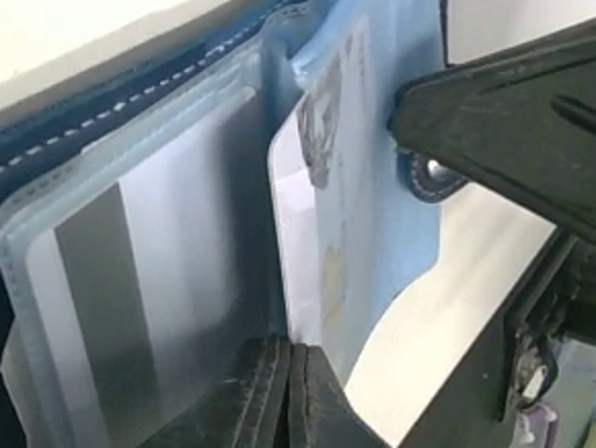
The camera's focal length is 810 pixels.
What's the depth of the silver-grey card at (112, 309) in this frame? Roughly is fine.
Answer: 12 centimeters
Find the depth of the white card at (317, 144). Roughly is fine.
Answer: 15 centimeters
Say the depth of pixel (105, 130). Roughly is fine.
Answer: 11 centimeters
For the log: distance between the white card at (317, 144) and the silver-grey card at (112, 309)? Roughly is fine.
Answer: 5 centimeters
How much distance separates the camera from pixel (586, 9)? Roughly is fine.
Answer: 35 centimeters
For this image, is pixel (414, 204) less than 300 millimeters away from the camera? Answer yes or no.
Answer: yes
